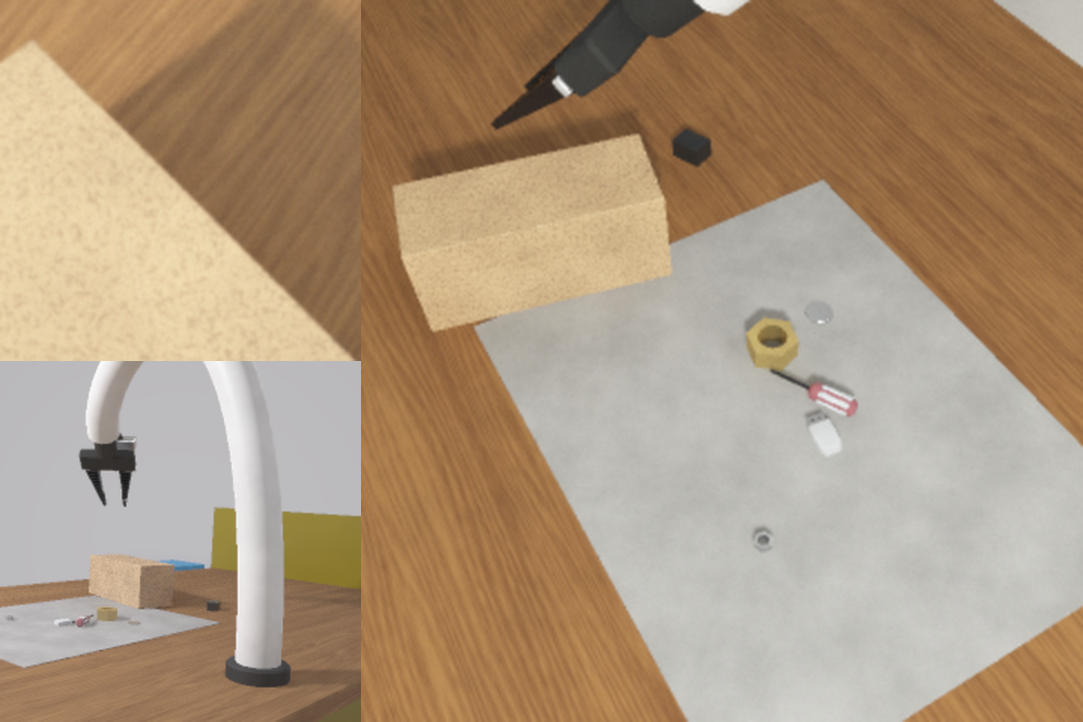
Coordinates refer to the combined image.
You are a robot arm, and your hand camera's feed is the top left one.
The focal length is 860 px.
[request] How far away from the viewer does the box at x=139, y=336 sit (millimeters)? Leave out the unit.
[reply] 252
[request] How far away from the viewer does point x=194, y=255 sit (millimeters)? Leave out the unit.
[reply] 265
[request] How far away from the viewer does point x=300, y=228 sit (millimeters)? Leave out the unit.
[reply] 377
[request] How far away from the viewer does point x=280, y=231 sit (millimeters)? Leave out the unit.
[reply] 375
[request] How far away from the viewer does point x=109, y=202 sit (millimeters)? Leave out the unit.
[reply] 268
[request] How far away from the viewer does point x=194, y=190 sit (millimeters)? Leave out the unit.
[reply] 378
